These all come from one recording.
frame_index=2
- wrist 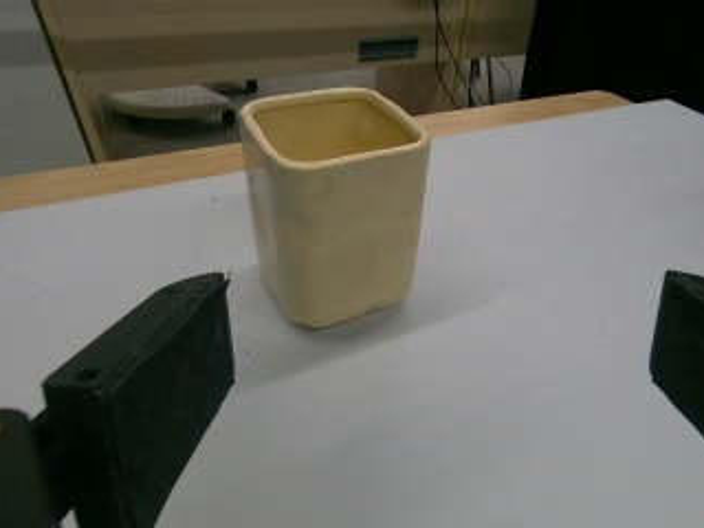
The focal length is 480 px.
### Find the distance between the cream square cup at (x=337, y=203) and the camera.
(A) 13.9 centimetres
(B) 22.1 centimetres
B

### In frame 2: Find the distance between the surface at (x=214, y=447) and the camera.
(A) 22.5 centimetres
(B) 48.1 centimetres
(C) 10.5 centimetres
A

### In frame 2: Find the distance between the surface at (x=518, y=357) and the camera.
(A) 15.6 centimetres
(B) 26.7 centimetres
B

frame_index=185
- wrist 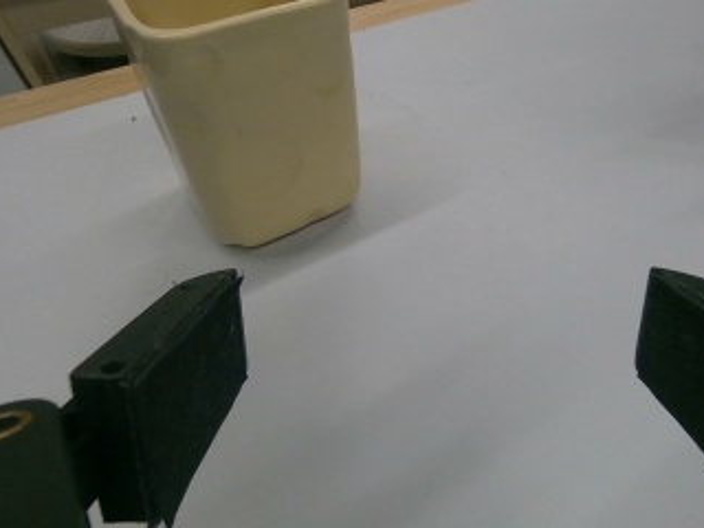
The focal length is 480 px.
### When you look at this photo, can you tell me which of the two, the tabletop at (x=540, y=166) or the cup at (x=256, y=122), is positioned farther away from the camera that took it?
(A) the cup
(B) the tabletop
B

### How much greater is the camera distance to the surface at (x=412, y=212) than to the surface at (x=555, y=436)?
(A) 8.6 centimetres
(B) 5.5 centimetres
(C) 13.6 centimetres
A

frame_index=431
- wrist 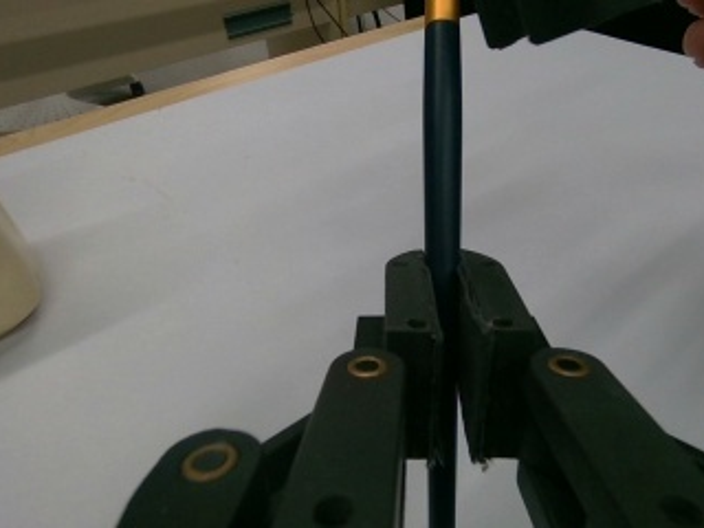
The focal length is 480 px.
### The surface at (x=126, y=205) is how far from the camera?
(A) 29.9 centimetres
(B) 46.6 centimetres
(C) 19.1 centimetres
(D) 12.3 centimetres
A

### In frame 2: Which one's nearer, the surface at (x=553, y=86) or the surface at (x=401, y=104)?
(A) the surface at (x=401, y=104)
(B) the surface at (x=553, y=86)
B

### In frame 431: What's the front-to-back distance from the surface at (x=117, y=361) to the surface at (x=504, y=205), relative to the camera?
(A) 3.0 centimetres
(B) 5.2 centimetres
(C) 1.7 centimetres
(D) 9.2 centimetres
B

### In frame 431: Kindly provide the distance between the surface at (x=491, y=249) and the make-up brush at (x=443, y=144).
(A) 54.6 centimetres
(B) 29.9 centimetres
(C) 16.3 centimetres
C

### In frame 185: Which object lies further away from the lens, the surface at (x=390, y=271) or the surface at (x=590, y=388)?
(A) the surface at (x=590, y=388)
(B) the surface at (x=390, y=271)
B

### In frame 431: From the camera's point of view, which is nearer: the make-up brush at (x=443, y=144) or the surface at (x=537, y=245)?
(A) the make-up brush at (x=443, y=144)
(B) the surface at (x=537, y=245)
A

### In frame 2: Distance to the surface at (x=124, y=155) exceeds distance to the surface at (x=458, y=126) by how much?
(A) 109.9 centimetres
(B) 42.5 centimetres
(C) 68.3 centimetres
A

